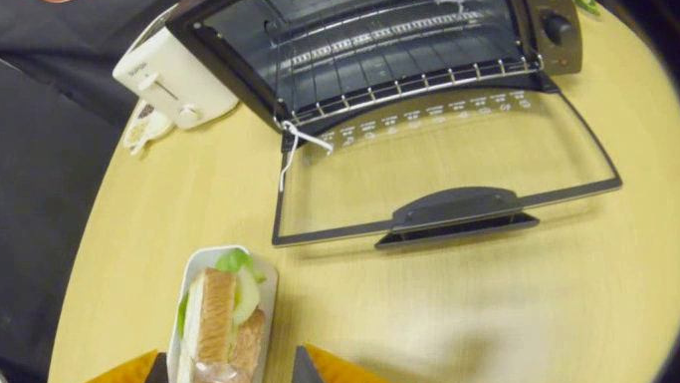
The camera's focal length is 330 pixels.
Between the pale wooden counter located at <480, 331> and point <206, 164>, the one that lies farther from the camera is point <206, 164>.
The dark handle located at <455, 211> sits 20.3 cm from the camera.
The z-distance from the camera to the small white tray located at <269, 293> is 23.1 cm.
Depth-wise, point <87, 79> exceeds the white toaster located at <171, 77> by 29.7 cm.
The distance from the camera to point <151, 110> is 52.1 cm.
